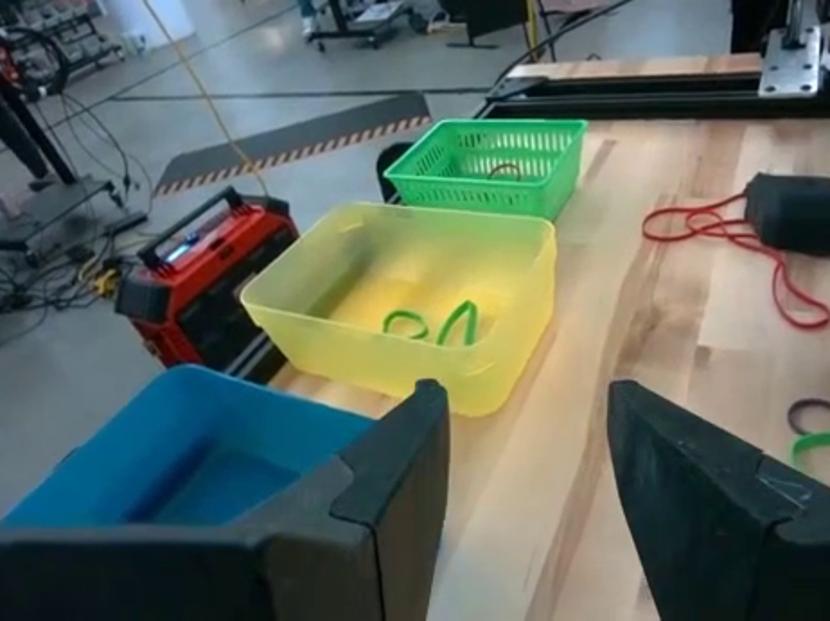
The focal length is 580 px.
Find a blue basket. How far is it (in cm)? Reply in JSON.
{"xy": [214, 440], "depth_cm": 35.9}
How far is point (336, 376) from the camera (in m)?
0.388
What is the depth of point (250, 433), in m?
0.341
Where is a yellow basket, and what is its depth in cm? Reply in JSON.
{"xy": [387, 259], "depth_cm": 47.1}
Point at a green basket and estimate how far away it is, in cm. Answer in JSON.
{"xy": [491, 166], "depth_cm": 56.7}
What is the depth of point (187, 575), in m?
0.036
